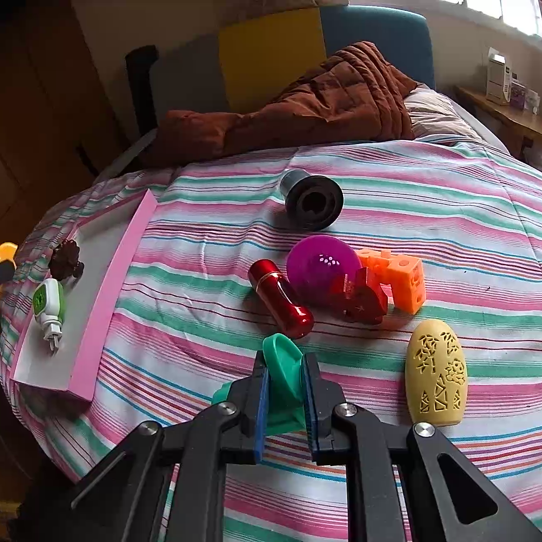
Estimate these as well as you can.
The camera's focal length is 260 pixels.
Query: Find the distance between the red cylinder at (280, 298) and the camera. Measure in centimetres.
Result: 18.3
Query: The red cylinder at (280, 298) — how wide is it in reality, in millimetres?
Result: 22
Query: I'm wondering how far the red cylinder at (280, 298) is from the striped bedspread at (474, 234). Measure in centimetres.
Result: 21.6
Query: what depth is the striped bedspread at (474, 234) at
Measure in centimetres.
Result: 21.2
